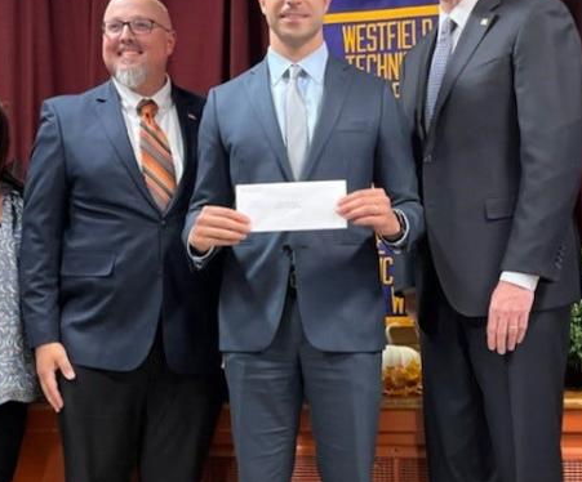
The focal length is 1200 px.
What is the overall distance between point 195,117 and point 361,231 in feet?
1.87

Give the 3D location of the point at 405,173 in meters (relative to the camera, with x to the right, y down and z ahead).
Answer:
(0.24, -0.14, 2.62)

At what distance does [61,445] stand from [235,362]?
24.1 inches

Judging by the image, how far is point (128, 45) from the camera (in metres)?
2.78

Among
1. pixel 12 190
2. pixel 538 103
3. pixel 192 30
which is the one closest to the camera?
pixel 538 103

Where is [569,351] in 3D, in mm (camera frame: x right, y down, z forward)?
(646, 258, 2881)

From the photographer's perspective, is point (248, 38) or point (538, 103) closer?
point (538, 103)

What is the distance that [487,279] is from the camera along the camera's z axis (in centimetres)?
254

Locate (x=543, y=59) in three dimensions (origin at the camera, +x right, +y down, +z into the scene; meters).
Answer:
(0.51, -0.37, 2.51)

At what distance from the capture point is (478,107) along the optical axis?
2.55 m

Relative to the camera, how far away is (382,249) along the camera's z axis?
3.70 meters

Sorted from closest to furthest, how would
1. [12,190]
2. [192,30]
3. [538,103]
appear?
[538,103]
[12,190]
[192,30]

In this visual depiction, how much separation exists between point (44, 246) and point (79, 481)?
1.80ft

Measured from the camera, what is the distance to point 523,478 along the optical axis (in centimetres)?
254

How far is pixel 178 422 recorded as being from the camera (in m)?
2.78

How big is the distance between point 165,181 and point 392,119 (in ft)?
1.77

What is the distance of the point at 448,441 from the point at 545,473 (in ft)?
0.75

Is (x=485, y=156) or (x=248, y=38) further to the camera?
(x=248, y=38)

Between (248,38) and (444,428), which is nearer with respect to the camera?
(444,428)

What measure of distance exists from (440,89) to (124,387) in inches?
37.8

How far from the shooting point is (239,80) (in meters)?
2.72

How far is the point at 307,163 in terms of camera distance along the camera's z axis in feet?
8.56

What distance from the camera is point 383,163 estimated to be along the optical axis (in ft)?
8.68
